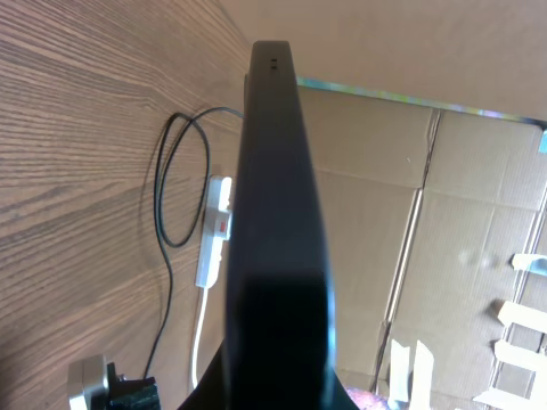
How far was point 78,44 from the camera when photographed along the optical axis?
28.4 centimetres

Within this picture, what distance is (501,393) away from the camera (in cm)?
101.2

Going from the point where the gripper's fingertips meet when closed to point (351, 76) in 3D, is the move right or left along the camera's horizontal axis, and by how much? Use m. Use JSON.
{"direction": "right", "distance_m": 0.183}

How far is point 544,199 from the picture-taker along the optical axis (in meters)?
0.944

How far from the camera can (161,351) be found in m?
0.579

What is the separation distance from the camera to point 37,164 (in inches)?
10.56

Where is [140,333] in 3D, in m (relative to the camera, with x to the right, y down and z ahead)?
(-0.176, 0.170, 0.492)

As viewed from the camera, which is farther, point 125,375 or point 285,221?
point 125,375

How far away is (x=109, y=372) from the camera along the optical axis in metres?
0.251

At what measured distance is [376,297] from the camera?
1042mm

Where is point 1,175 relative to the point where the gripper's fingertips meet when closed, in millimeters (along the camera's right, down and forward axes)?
(-177, -53, 146)

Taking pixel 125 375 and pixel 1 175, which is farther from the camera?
pixel 125 375

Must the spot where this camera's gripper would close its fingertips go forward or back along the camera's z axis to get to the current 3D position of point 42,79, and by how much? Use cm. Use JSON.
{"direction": "forward", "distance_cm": 16.3}

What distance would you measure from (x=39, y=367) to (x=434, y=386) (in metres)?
1.051

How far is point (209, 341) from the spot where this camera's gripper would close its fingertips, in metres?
0.820

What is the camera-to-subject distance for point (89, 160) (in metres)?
0.323

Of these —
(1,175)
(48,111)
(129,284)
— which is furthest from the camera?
(129,284)

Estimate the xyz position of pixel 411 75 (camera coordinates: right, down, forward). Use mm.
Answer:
(291, -272, 773)

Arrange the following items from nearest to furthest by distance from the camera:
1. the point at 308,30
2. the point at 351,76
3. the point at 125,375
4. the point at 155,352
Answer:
the point at 125,375, the point at 155,352, the point at 308,30, the point at 351,76

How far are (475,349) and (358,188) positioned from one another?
0.551m

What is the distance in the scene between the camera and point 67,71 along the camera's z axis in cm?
27.9

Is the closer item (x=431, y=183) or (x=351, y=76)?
(x=351, y=76)

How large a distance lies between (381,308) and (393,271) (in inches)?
4.38

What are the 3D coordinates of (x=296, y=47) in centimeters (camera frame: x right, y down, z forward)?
(4.4, -29.6, 69.5)

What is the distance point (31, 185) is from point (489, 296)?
1083 mm

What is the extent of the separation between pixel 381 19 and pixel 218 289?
0.630 m

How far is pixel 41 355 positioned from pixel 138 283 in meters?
0.154
